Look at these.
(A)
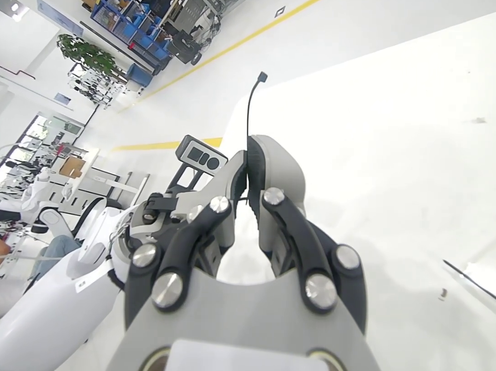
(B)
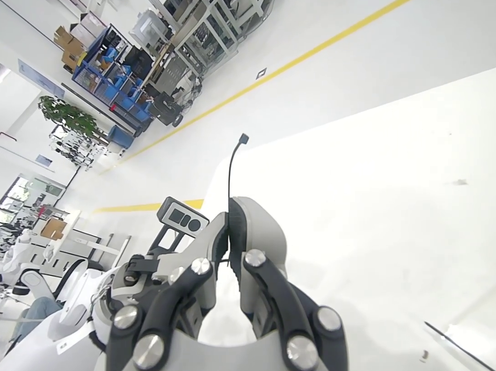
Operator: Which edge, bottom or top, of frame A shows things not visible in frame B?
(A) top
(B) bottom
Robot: B
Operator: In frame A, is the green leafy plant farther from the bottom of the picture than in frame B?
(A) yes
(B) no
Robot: A
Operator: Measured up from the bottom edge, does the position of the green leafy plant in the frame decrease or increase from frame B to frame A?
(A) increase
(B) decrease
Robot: A
